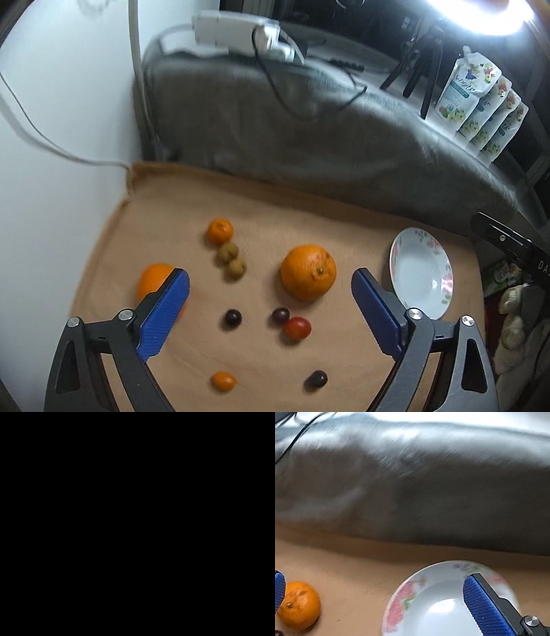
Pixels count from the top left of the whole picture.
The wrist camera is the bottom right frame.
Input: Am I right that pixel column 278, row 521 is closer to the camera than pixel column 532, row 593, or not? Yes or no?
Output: no
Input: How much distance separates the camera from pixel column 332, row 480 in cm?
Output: 25 centimetres
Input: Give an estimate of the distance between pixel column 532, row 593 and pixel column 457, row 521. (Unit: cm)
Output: 17 centimetres
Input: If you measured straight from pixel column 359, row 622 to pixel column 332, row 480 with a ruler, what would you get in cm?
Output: 20 centimetres
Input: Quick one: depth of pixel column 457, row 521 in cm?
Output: 27 centimetres
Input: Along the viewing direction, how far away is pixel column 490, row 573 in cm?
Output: 28 centimetres
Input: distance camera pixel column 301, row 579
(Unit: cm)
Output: 31 centimetres
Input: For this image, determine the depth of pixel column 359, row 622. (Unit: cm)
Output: 28 centimetres
